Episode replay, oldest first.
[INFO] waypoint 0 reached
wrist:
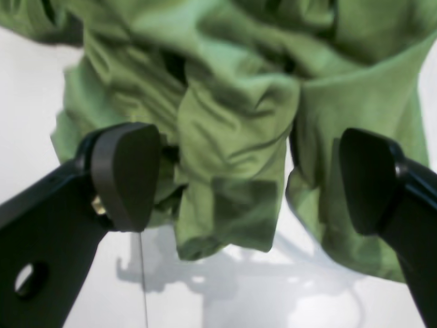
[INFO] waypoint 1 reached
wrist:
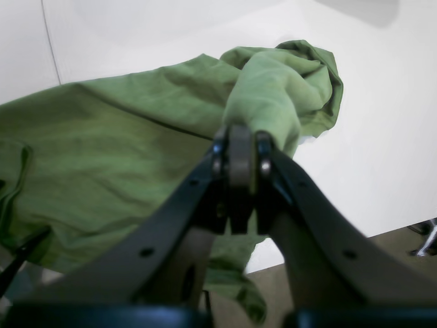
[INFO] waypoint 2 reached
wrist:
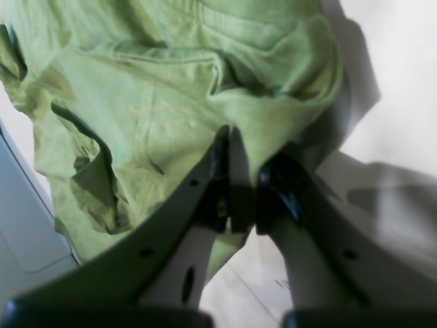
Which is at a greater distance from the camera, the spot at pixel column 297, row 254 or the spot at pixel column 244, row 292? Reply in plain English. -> From the camera's viewpoint, the farther of the spot at pixel column 297, row 254 and the spot at pixel column 244, row 292 is the spot at pixel column 244, row 292.
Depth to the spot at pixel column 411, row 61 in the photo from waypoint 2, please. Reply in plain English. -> The camera sees the spot at pixel column 411, row 61 in the photo from waypoint 2 at a depth of 0.063 metres.
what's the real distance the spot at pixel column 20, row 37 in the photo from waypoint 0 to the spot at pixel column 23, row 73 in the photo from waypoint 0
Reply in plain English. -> The spot at pixel column 20, row 37 in the photo from waypoint 0 and the spot at pixel column 23, row 73 in the photo from waypoint 0 are 0.028 metres apart.
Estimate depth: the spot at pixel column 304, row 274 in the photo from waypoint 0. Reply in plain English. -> From the lens, the spot at pixel column 304, row 274 in the photo from waypoint 0 is about 0.186 metres away.
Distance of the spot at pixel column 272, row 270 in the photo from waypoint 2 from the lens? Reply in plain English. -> From the lens, the spot at pixel column 272, row 270 in the photo from waypoint 2 is about 0.137 metres away.
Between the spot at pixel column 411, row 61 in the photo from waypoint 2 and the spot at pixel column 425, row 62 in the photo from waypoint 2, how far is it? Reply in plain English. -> The spot at pixel column 411, row 61 in the photo from waypoint 2 lies at a distance from the spot at pixel column 425, row 62 in the photo from waypoint 2 of about 0.003 metres.
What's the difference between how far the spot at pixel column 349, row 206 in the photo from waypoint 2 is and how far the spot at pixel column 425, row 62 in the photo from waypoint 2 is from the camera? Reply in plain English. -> Relative to the camera, the spot at pixel column 349, row 206 in the photo from waypoint 2 is deeper than the spot at pixel column 425, row 62 in the photo from waypoint 2 by 0.031 metres.
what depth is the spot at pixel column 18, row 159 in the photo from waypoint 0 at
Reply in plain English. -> Relative to the camera, the spot at pixel column 18, row 159 in the photo from waypoint 0 sits at a depth of 0.196 metres.
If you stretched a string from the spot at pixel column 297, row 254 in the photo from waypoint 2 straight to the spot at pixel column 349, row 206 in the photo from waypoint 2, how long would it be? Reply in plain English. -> As the crow flies, the spot at pixel column 297, row 254 in the photo from waypoint 2 to the spot at pixel column 349, row 206 in the photo from waypoint 2 is 0.035 metres.
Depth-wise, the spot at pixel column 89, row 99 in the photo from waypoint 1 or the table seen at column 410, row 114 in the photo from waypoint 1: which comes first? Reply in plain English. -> Looking at the spot at pixel column 89, row 99 in the photo from waypoint 1 and the table seen at column 410, row 114 in the photo from waypoint 1, what sits nearer the lens is the spot at pixel column 89, row 99 in the photo from waypoint 1.
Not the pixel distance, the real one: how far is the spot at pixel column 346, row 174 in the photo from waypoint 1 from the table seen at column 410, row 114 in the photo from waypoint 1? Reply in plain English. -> Between the spot at pixel column 346, row 174 in the photo from waypoint 1 and the table seen at column 410, row 114 in the photo from waypoint 1, the distance is 0.155 metres.
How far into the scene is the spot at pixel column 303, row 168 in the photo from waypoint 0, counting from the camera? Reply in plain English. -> Seen from the camera, the spot at pixel column 303, row 168 in the photo from waypoint 0 lies at a depth of 0.175 metres.
